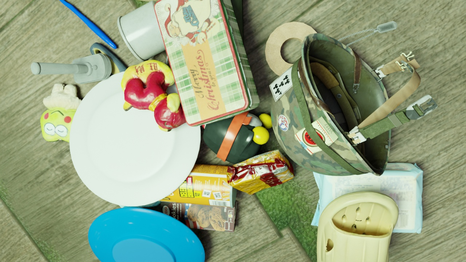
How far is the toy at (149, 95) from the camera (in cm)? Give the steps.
Endpoints: (160, 61), (160, 129)
Actual size ≈ 11.2 cm
Apparent size = 129 − 61 = 68 px
Focal length ≈ 330 px
Depth = focal length × actual size / apparent size = 330 × 11.2 / 68 = 54.4 cm
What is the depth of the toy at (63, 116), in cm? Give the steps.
Endpoints: (66, 84), (49, 141)
Actual size ≈ 11.4 cm
Apparent size = √((66 − 49)² + (141 − 84)²) = 59 px
Depth = focal length × actual size / apparent size = 330 × 11.4 / 59 = 63.8 cm
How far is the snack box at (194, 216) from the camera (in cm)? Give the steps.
Endpoints: (161, 211), (236, 210)
Actual size ≈ 14.3 cm
Apparent size = √((236 − 161)² + (211 − 210)²) = 75 px
Depth = focal length × actual size / apparent size = 330 × 14.3 / 75 = 62.9 cm
